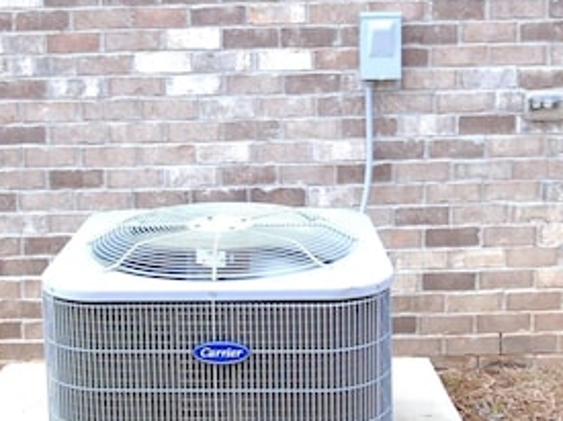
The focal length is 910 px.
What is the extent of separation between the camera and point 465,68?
318 centimetres

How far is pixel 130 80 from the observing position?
10.2 ft

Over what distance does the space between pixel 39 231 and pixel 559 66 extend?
6.31 feet

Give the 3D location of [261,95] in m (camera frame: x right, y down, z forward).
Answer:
(-0.07, -0.40, 3.16)

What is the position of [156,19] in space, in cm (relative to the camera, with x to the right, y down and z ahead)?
(-43, -66, 308)

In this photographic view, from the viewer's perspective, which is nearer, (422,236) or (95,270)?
(95,270)

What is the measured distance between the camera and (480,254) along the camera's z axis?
11.0ft

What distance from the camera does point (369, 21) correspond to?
3.06 meters

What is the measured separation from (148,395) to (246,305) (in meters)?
0.30

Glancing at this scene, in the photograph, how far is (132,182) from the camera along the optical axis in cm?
320

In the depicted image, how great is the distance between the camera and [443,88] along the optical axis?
10.5 ft

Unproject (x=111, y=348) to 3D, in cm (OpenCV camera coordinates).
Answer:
(-37, 30, 203)

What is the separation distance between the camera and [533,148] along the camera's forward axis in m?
3.27

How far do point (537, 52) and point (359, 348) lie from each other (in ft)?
5.17

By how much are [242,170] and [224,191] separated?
3.9 inches

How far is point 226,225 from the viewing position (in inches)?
89.5

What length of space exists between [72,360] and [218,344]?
33 centimetres

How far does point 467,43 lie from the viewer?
316 centimetres

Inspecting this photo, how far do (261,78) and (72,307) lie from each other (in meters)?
1.37

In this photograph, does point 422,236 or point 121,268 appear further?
point 422,236
